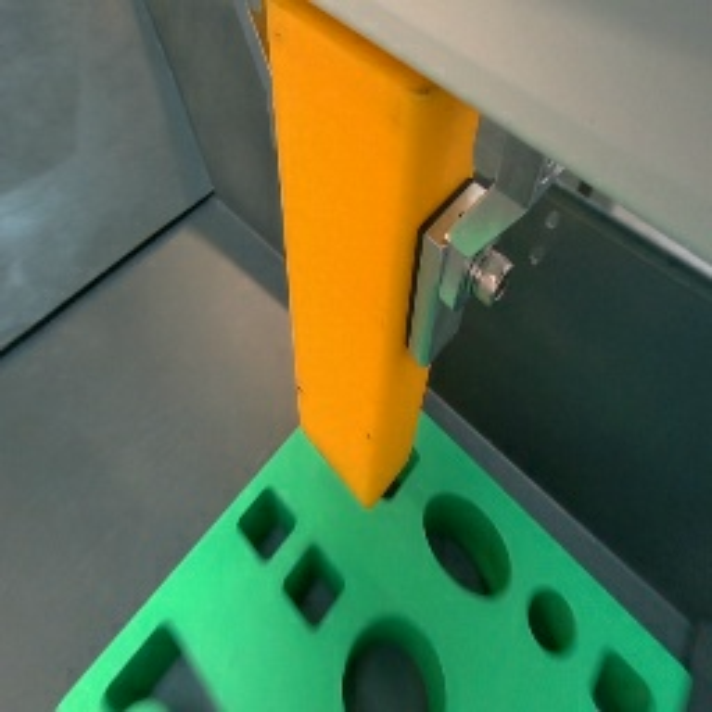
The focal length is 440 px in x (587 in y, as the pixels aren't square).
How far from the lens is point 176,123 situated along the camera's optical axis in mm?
444

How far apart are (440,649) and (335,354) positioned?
0.142 metres

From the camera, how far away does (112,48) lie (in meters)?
0.414

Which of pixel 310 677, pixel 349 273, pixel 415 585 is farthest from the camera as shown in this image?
pixel 415 585

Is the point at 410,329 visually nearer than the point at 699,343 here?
Yes

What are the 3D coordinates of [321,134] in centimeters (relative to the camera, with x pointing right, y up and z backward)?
(-0.7, 4.5, -11.6)

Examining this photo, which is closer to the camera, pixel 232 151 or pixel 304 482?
pixel 304 482

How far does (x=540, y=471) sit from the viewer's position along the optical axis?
1.044 ft

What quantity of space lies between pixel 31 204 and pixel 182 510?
250mm

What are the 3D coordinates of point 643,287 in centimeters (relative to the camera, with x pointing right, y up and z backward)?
(16.7, 2.9, -24.3)

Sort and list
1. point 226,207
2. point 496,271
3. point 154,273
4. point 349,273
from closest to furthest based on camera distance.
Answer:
point 496,271, point 349,273, point 154,273, point 226,207

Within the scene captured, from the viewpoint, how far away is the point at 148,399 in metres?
0.348

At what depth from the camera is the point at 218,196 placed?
0.462 meters

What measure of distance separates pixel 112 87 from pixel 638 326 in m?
0.465

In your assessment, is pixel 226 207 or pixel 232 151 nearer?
pixel 232 151

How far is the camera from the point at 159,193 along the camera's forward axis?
17.05 inches

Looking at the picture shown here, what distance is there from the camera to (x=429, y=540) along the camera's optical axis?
0.300 metres

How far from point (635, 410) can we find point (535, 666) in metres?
0.133

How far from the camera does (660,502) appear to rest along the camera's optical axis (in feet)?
0.895

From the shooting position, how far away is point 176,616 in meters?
0.230

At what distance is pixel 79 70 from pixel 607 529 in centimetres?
52.7

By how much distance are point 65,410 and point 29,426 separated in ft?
0.086

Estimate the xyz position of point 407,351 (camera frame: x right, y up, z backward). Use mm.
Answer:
(20, 1, -150)
